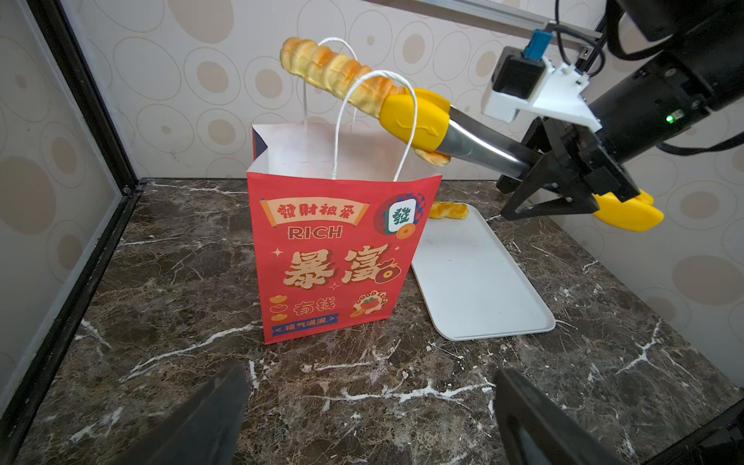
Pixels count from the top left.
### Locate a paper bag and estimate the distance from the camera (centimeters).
(330, 250), 32 centimeters

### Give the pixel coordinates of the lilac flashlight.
I don't see any lilac flashlight in this image.

